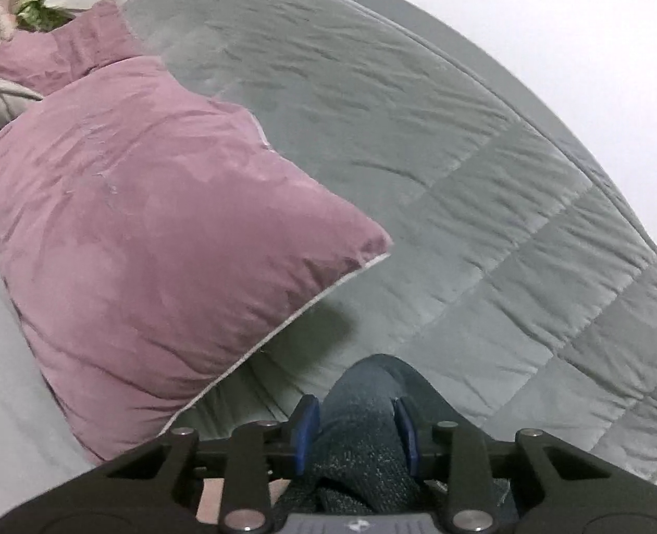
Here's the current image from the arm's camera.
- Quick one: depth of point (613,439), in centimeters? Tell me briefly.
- Roughly 35.9 cm from the viewpoint.
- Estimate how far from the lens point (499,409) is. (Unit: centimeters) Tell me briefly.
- Looks like 40.8 cm.
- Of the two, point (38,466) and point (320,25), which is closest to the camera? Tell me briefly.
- Point (38,466) is nearer.
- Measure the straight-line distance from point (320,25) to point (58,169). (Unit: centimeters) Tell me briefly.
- Around 50.6 cm, point to point.
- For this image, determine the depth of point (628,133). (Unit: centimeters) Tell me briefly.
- Close to 42.8 cm.
